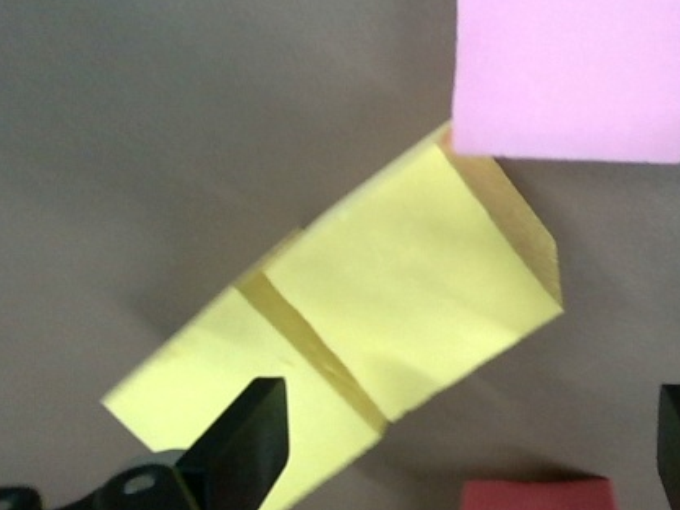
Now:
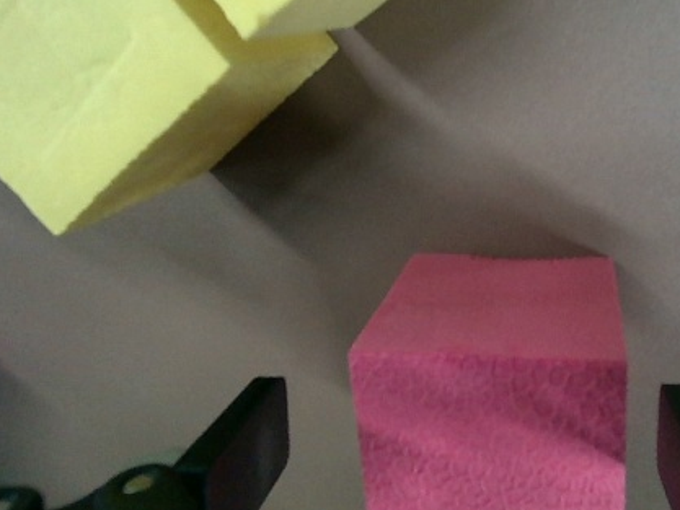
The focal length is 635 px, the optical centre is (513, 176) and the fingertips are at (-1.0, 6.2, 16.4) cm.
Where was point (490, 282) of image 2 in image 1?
out of view
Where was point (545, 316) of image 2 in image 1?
out of view
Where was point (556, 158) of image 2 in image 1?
[569, 416]
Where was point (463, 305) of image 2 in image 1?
out of view
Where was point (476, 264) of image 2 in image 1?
[516, 492]
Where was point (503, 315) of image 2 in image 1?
out of view
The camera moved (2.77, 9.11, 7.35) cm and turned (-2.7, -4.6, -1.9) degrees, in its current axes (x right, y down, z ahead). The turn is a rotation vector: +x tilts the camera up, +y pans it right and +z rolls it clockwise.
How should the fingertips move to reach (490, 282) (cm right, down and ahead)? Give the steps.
In image 1: out of view, so can't triangulate
Estimated depth ≈ 17.2 cm
Right of the camera = (x − centre x) × depth ÷ focal length = (490 − 513) × 17.2 ÷ 635 = -0.6 cm
Down from the camera = (y − centre y) × depth ÷ focal length = (282 − 176) × 17.2 ÷ 635 = 2.9 cm
Offset = (right, down, depth) − fingertips = (-0.6, 2.9, 17.2) − (-1.0, 6.2, 16.4) = (0.4, -3.3, 0.8) cm
Would the fingertips close on that exact spot? no
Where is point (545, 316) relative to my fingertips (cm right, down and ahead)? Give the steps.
In image 1: out of view, so can't triangulate
Estimated depth ≈ 14.9 cm
Right of the camera = (x − centre x) × depth ÷ focal length = (545 − 513) × 14.9 ÷ 635 = 0.8 cm
Down from the camera = (y − centre y) × depth ÷ focal length = (316 − 176) × 14.9 ÷ 635 = 3.3 cm
Offset = (right, down, depth) − fingertips = (0.8, 3.3, 14.9) − (-1.0, 6.2, 16.4) = (1.8, -2.9, -1.5) cm
Would the fingertips close on that exact spot? no
